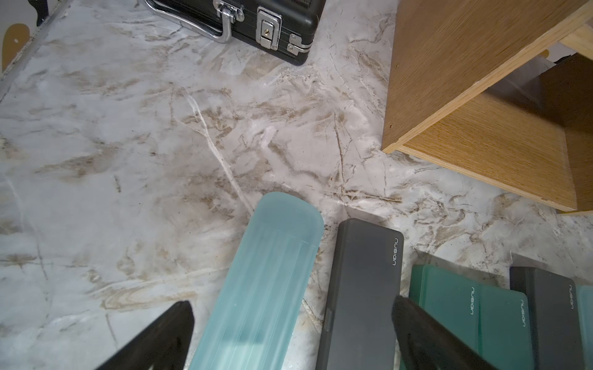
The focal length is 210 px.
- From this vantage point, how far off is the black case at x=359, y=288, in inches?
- It's about 8.2 in away.
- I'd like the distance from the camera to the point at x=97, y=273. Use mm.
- Approximately 184 mm.
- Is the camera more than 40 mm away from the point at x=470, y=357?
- yep
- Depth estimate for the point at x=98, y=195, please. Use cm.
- Estimated at 19.8 cm.
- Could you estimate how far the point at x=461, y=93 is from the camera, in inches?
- Close to 6.9 in.
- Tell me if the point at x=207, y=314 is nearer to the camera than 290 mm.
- yep
